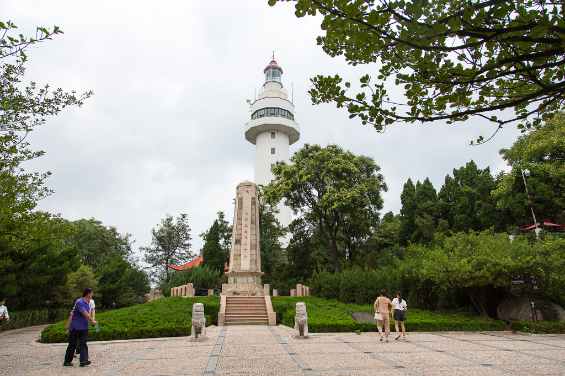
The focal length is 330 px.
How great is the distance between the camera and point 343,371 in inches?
201

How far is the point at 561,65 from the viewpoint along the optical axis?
3727 mm

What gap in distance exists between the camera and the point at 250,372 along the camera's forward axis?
496cm

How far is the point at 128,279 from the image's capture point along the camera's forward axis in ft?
81.1

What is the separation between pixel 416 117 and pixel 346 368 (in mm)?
4088

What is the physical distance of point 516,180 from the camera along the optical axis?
19969mm

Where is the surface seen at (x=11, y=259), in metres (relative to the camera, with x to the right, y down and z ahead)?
(-10.43, 2.75, 12.60)

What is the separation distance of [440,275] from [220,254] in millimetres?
17356

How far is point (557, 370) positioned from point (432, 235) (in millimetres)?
19241

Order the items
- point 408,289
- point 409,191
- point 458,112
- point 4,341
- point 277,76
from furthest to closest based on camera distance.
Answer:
point 277,76
point 409,191
point 408,289
point 4,341
point 458,112

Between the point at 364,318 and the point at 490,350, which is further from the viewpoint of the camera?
the point at 364,318

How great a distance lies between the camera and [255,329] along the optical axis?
11.3 meters

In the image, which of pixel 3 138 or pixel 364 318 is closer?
pixel 3 138

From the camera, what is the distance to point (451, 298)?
1407cm

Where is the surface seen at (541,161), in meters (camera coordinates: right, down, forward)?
(16.89, -1.74, 21.36)

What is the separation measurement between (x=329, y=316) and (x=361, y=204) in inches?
378

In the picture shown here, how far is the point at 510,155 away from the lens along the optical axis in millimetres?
24547

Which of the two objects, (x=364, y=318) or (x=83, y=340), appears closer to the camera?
(x=83, y=340)

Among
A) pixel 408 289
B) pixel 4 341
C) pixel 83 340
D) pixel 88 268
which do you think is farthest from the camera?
pixel 88 268

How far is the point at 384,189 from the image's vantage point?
69.3 ft

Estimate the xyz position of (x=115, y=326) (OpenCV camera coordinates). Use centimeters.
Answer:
(-477, 397, 937)

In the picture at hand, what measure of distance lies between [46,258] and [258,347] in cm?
1218

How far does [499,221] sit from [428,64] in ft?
73.9
